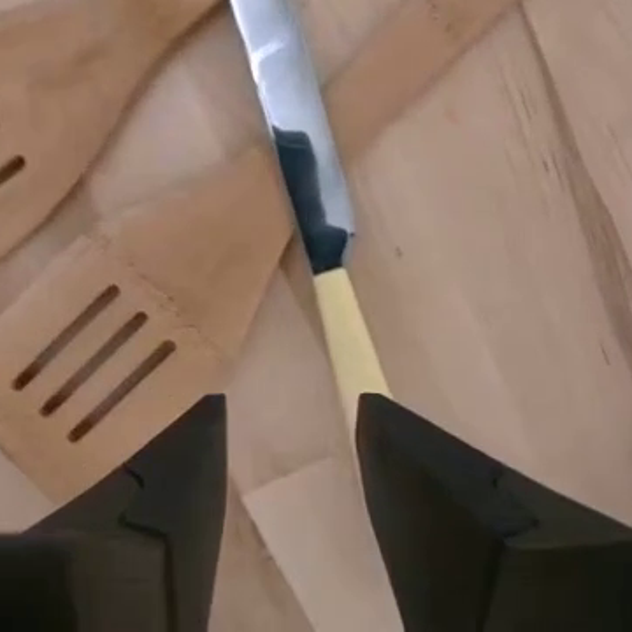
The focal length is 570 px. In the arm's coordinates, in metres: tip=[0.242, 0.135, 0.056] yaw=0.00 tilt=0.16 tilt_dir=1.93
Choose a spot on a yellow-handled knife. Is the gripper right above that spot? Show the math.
Yellow-handled knife: pixel (308, 185)
Where the gripper would land: (293, 331)
Gap right in the picture ≈ 0.003 m
Gap up in the picture ≈ 0.044 m
Picture right, in the arm's axes = (cos(yaw), sin(yaw)) = (cos(0.00), sin(0.00)) = (1.000, 0.000)
Picture up, in the arm's axes = (-sin(yaw), cos(yaw)) = (0.000, 1.000)
Move = gap right × picture right + gap up × picture up = 0.003 × (1.000, 0.000) + 0.044 × (0.000, 1.000) = (0.003, 0.044) m
Goal = tip + move = (0.242, 0.135) + (0.003, 0.044) = (0.245, 0.179) m
Length of the move = √(0.003² + 0.044²) = 0.044 m
Lined up (within 0.02 m)? 0.044 ≥ 0.02, so no
